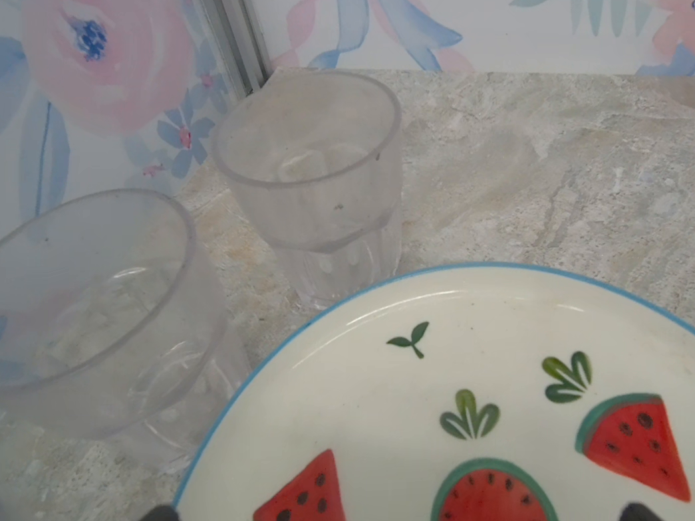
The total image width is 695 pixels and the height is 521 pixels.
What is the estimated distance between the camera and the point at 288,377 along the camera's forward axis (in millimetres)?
178

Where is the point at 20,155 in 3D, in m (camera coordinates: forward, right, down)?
(0.302, -0.198, -0.060)

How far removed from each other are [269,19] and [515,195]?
0.307 m

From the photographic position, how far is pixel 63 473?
219 millimetres

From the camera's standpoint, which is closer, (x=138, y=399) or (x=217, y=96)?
(x=138, y=399)

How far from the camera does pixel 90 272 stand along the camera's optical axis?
0.679 ft

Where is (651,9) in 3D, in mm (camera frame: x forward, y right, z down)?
(322, 234, -180)

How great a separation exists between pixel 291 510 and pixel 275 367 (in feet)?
0.158

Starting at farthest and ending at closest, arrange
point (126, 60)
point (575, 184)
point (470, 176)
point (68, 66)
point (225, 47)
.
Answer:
point (225, 47), point (126, 60), point (68, 66), point (470, 176), point (575, 184)

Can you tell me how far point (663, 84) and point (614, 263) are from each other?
0.186 m

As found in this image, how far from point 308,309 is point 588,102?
25.6cm

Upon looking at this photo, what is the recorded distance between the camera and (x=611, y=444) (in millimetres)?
141

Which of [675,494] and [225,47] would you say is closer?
[675,494]

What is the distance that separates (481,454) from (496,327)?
0.158ft

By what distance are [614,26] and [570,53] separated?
1.44 inches

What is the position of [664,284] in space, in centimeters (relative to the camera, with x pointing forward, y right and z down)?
(21.3, 16.4, 1.2)

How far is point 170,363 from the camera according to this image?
6.28 inches

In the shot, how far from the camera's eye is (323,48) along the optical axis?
0.448 m

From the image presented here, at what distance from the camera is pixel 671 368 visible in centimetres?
14.6

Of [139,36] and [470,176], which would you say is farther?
[139,36]

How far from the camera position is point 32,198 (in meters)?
0.311

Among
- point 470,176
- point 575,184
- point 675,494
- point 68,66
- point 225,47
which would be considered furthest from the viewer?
point 225,47

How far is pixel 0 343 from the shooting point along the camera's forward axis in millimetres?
177
